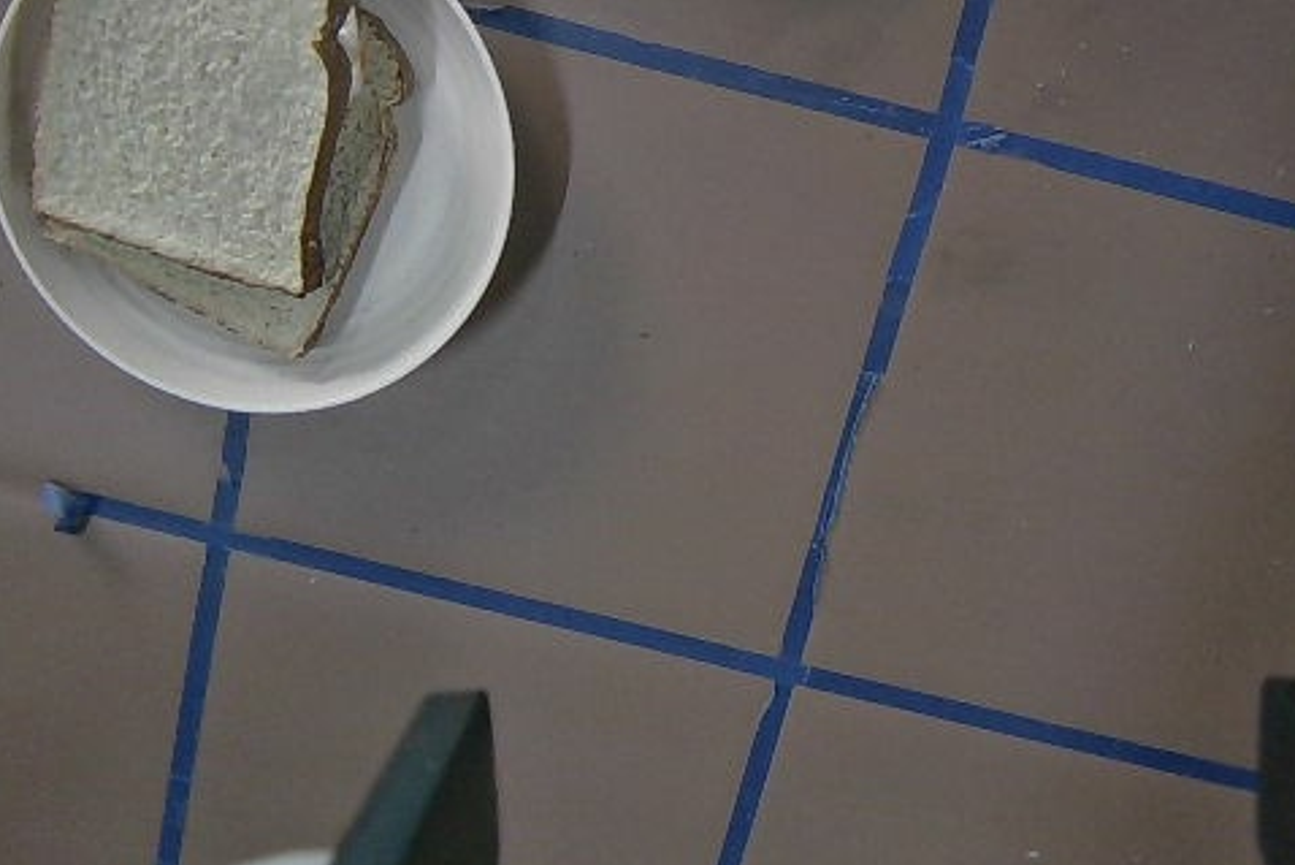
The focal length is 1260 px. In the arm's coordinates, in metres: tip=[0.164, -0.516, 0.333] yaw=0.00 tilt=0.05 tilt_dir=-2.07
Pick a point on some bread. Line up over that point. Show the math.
Bread: pixel (193, 74)
Where the gripper would land: (827, 272)
Offset right in the picture ≈ -0.220 m
Offset up in the picture ≈ 0.083 m
Picture right, in the arm's axes = (cos(yaw), sin(yaw)) = (cos(0.00), sin(0.00)) = (1.000, 0.000)
Picture up, in the arm's axes = (-sin(yaw), cos(yaw)) = (0.000, 1.000)
Move = offset right × picture right + offset up × picture up = -0.220 × (1.000, 0.000) + 0.083 × (0.000, 1.000) = (-0.220, 0.083) m
Goal = tip + move = (0.164, -0.516) + (-0.220, 0.083) = (-0.056, -0.433) m
Distance to move = √((-0.220)² + 0.083²) = 0.235 m
Lined up before the move (within 0.02 m)? 0.235 ≥ 0.02, so no
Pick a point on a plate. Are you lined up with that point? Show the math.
Plate: pixel (434, 237)
Where the gripper would land: (827, 272)
Offset right in the picture ≈ -0.152 m
Offset up in the picture ≈ 0.018 m
Picture right, in the arm's axes = (cos(yaw), sin(yaw)) = (cos(0.00), sin(0.00)) = (1.000, 0.000)
Picture up, in the arm's axes = (-sin(yaw), cos(yaw)) = (0.000, 1.000)
Move = offset right × picture right + offset up × picture up = -0.152 × (1.000, 0.000) + 0.018 × (0.000, 1.000) = (-0.152, 0.018) m
Goal = tip + move = (0.164, -0.516) + (-0.152, 0.018) = (0.012, -0.498) m
Distance to move = √((-0.152)² + 0.018²) = 0.153 m
Lined up (within 0.02 m)? 0.153 ≥ 0.02, so no
